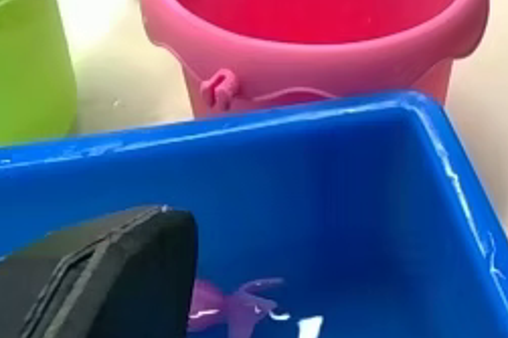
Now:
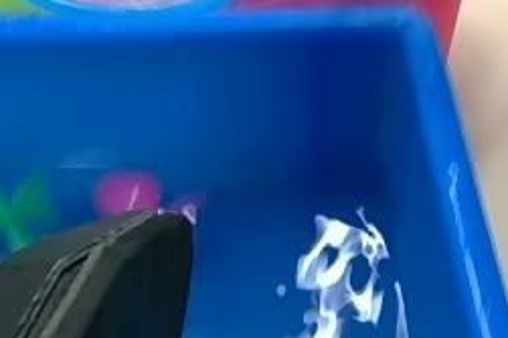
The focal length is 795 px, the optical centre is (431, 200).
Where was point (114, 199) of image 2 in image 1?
hidden
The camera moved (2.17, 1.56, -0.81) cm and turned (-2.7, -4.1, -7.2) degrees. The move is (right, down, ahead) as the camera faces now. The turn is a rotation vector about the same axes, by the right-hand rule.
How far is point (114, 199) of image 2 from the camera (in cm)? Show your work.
Same point in image 1: hidden, so can't triangulate
Depth by eye ≈ 22.7 cm
